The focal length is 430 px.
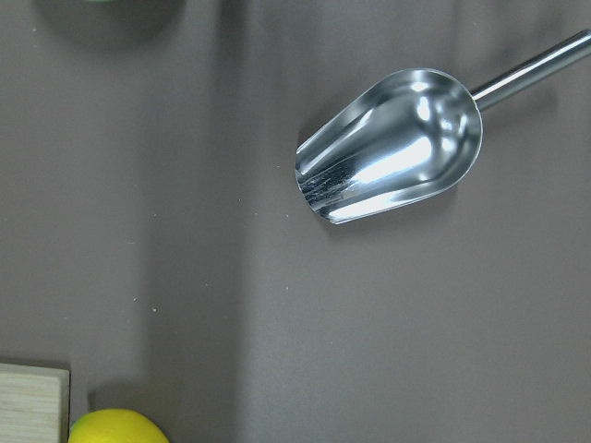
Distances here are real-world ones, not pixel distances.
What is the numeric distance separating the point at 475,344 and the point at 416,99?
21.9 centimetres

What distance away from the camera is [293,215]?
0.373 meters

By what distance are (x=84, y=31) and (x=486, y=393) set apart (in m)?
0.474

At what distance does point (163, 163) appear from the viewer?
0.373 meters

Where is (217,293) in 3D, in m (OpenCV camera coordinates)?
(-0.070, 0.064, 0.378)

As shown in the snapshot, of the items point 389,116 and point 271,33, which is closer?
point 389,116

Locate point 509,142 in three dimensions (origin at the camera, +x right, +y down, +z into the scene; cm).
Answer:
(18.3, -6.7, 36.7)

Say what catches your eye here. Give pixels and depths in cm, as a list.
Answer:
- metal scoop (392, 149): 34.4 cm

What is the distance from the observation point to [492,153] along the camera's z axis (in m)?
0.368

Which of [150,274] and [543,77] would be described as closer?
[543,77]

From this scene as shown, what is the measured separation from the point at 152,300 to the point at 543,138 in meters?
0.368

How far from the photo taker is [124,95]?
371 mm

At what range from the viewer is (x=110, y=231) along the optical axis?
0.377m

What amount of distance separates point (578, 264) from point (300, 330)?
25.0 cm

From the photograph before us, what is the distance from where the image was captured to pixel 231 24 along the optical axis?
36.7cm

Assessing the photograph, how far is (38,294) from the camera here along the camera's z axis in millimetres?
380

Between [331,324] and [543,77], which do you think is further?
[331,324]

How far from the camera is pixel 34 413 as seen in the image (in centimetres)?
36.7
